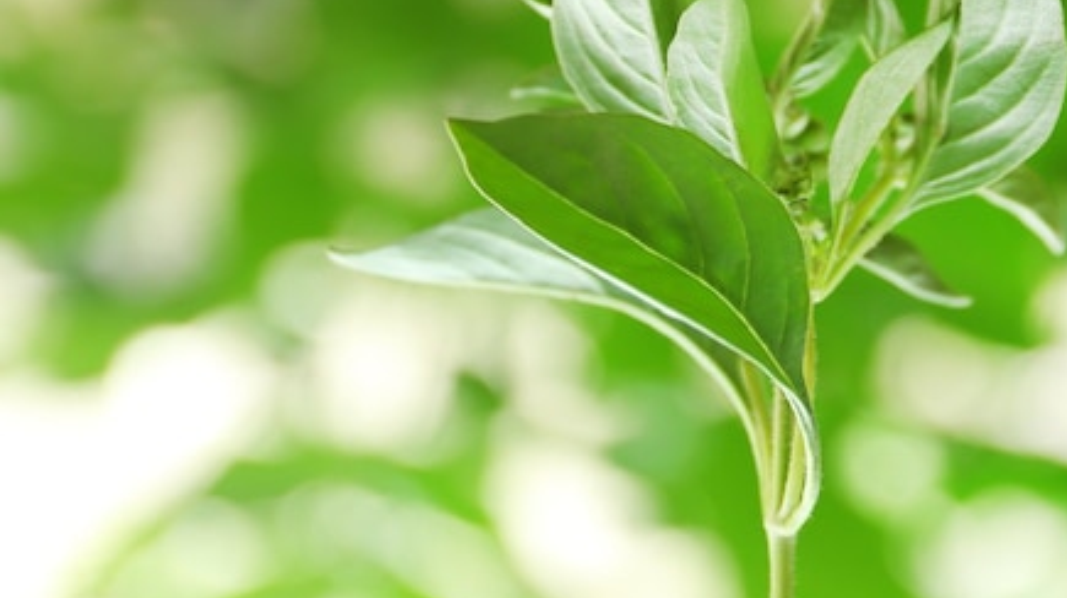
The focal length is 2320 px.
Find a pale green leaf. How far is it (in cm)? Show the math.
Position in the image: (528, 273)
Edge pixels: (332, 253), (734, 356)
Size in pixels = √((734 - 332)² + (356 - 253)²) = 415 px
Real size ≈ 4.9 cm
Distance from the camera = focal length · real size / size in pixels = 2320 · 4.9 / 415 = 27.4 cm
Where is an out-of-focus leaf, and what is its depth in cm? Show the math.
Position in the image: (1028, 207)
Edge pixels: (1004, 177), (1065, 251)
Size in pixels = √((1065 - 1004)² + (251 - 177)²) = 96 px
Real size ≈ 1.1 cm
Distance from the camera = focal length · real size / size in pixels = 2320 · 1.1 / 96 = 26.6 cm
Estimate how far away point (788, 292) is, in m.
0.241
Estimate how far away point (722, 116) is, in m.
0.250
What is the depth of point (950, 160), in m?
0.262
